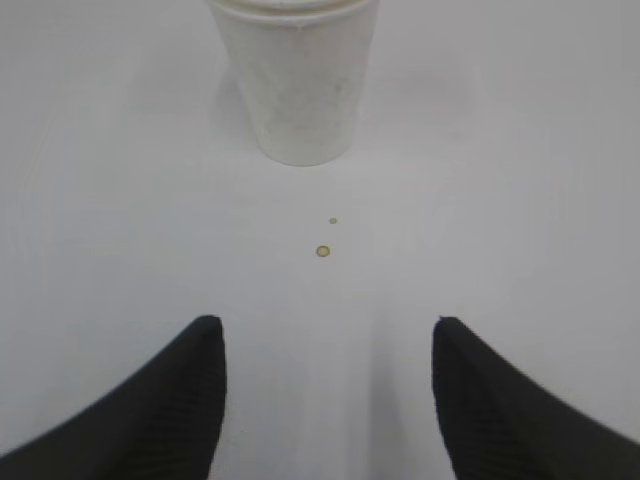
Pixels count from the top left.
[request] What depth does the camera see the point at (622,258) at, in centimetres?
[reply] 20.6 cm.
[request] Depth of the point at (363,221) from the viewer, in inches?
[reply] 8.9 in.
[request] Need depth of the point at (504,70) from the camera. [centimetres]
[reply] 28.9 cm.
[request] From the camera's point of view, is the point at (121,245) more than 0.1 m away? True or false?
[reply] True.
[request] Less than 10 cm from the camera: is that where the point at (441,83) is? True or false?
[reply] False.
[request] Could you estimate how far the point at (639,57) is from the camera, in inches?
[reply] 11.4 in.
